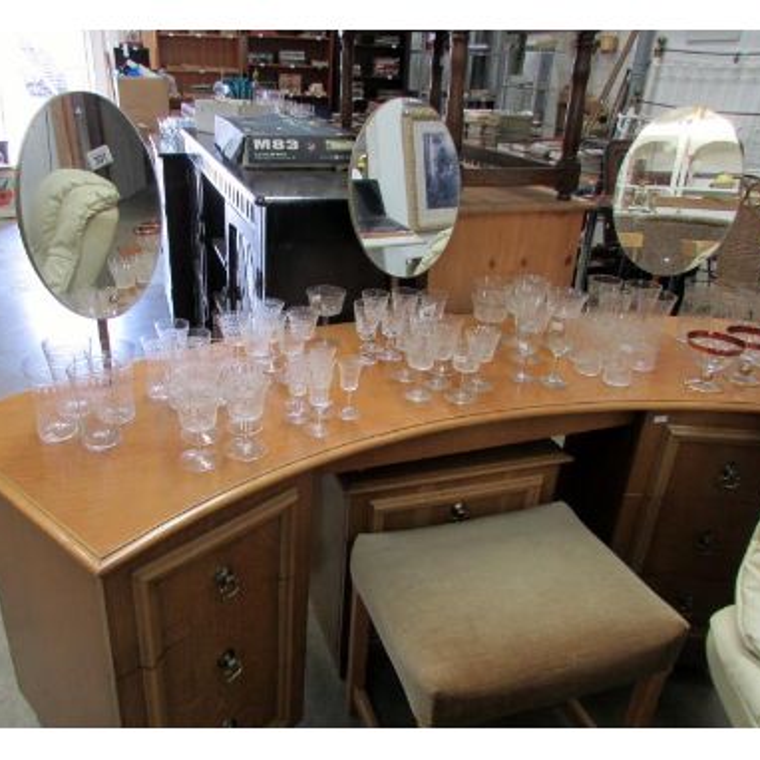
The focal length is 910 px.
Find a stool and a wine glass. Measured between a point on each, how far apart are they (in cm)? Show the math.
Stool: at (506, 617), depth: about 139.9 cm
Wine glass: at (245, 408), depth: about 145.2 cm
Difference across the image: about 51.8 cm
Depth difference = 145.2 - 139.9 = 5.3 cm
Distance = sqrt(difference across the image^2 + depth difference^2) = sqrt(51.8^2 + 5.3^2) = 52.1 cm
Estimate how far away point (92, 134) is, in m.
1.621
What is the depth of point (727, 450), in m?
1.706
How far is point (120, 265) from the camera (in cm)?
170.7
